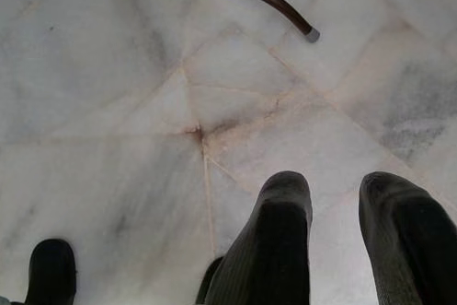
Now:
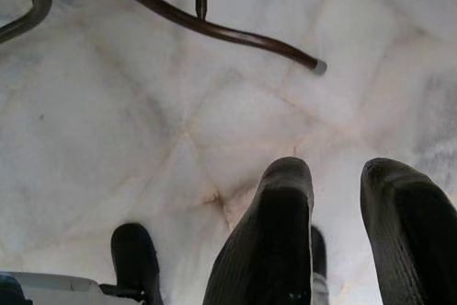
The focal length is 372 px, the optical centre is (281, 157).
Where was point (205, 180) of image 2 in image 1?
[190, 112]
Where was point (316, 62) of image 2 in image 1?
[311, 30]
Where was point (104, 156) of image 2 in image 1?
[102, 74]
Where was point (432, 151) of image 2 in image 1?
[400, 127]
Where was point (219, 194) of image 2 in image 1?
[200, 128]
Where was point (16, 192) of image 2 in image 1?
[11, 89]
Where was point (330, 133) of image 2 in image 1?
[312, 94]
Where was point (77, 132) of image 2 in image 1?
[82, 48]
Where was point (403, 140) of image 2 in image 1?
[375, 113]
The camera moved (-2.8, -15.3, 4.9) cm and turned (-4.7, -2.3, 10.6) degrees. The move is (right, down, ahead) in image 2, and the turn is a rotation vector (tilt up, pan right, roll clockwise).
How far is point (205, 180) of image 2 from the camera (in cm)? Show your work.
In image 1: (190, 112)
Lens distortion: small
With the camera's turn undone = (190, 112) rotated by (4.7, 2.3, -10.6) degrees = (195, 98)
Shift in y = 98 - 180 = -82 px
Pixels from centre = 98 - 157 = -59 px
Depth = (focal length · move down - pixels from centre · move ahead) / shift = (372 · (-15.3) - (-59) · 4.9) / (-82) = (-5691.6 - (-289.1)) / (-82) = -5402.5 / (-82) = 65.9 cm
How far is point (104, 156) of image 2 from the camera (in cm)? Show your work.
In image 1: (102, 74)
Lens distortion: small
With the camera's turn undone = (102, 74) rotated by (4.7, 2.3, -10.6) degrees = (102, 77)
Shift in y = 77 - 156 = -79 px
Pixels from centre = 77 - 157 = -80 px
Depth = (focal length · move down - pixels from centre · move ahead) / shift = (372 · (-15.3) - (-80) · 4.9) / (-79) = (-5691.6 - (-392)) / (-79) = -5299.6 / (-79) = 67.1 cm
